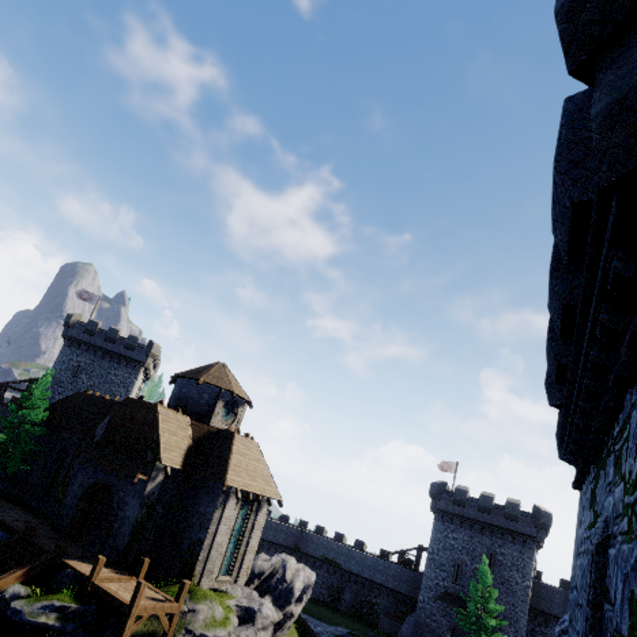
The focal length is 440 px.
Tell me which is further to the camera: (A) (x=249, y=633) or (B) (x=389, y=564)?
(B) (x=389, y=564)

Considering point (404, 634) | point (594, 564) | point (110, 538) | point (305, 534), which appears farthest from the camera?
point (305, 534)

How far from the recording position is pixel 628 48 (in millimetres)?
3834

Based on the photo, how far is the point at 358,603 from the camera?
1984 inches

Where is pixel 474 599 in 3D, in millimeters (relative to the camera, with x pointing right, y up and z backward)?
(13026, -24081, -36641)

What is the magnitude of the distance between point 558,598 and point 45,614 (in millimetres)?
46850

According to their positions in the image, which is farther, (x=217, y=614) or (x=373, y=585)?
(x=373, y=585)

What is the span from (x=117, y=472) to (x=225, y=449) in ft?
21.4

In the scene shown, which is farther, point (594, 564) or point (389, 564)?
point (389, 564)

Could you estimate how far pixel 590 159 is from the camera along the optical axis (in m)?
5.87

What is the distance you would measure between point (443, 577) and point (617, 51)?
172 ft

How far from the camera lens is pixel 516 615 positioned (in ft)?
138

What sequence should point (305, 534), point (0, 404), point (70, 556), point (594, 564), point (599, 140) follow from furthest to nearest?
1. point (305, 534)
2. point (0, 404)
3. point (70, 556)
4. point (594, 564)
5. point (599, 140)

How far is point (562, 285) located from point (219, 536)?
23414 mm

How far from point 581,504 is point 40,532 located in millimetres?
26901

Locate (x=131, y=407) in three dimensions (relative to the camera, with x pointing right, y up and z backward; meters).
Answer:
(-12.09, -5.80, -26.42)

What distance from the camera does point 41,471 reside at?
31068mm

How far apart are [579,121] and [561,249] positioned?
165 centimetres

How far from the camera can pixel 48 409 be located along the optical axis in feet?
113

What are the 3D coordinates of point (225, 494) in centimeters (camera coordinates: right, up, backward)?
(-567, -1061, -2476)

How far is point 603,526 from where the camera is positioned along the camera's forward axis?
17.1ft

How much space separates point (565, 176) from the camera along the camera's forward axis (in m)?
5.90

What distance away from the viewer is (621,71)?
3785 mm
